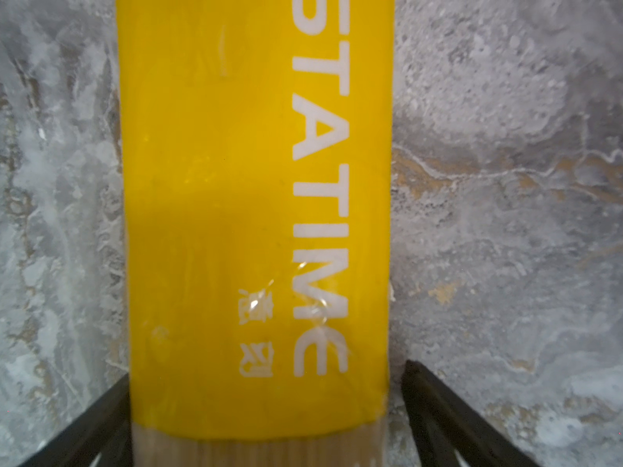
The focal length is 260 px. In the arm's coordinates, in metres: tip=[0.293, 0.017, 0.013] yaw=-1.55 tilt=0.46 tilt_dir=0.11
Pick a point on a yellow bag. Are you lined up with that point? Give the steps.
Yellow bag: pixel (256, 98)
Where the gripper would land: (273, 371)
Error right in the image ~ -0.002 m
Error up in the image ~ 0.082 m
Image right, in the arm's axes = (cos(yaw), sin(yaw)) = (cos(-1.55), sin(-1.55)) = (0.021, -1.000)
Image up, in the arm's axes = (-sin(yaw), cos(yaw)) = (1.000, 0.021)
Move = error right * image right + error up * image up = -0.002 * (0.021, -1.000) + 0.082 * (1.000, 0.021) = (0.082, 0.004) m
New position = tip + move = (0.293, 0.017) + (0.082, 0.004) = (0.375, 0.021) m
Distance to move = sqrt(0.082**2 + 0.004**2) = 0.082 m
Lined up (within 0.02 m)? 0.082 >= 0.02, so no
